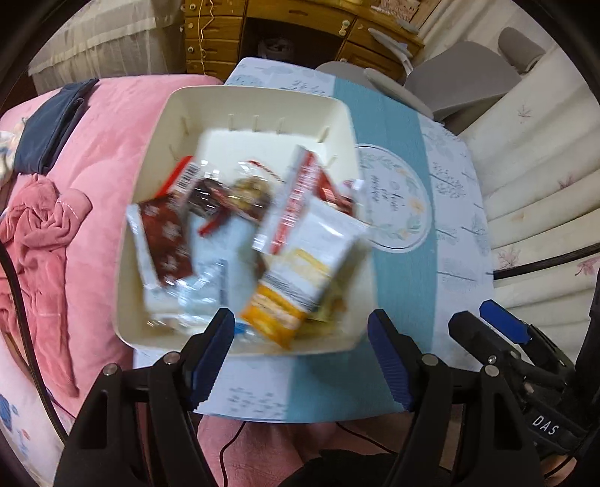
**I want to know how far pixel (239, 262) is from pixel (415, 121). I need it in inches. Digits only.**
21.0

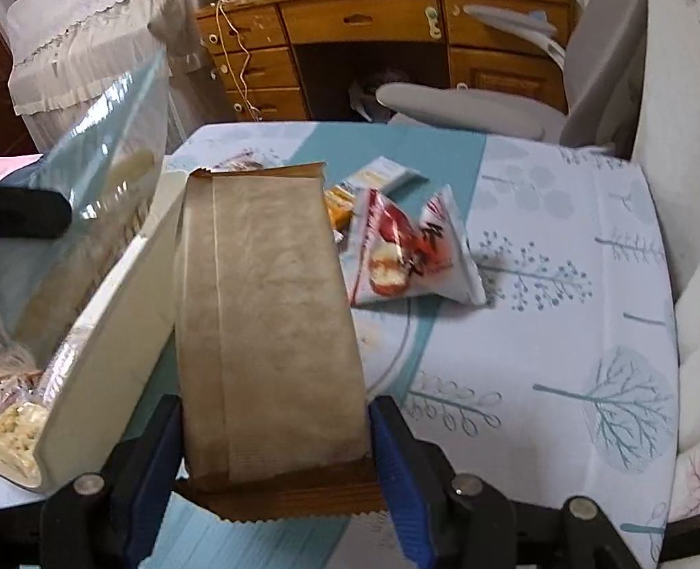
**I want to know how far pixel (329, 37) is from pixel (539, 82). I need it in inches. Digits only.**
24.2

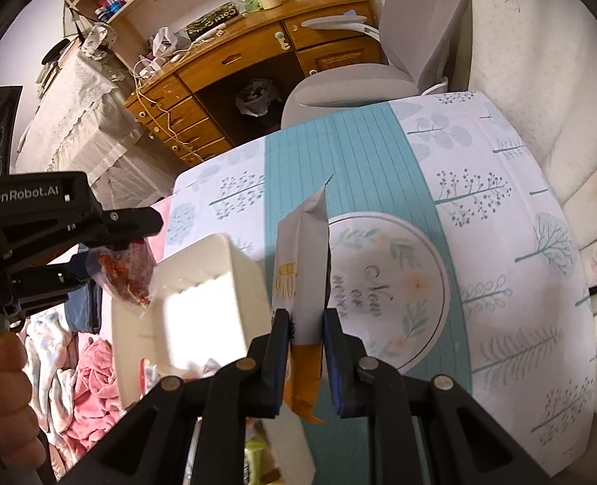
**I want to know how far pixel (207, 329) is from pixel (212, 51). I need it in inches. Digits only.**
39.6

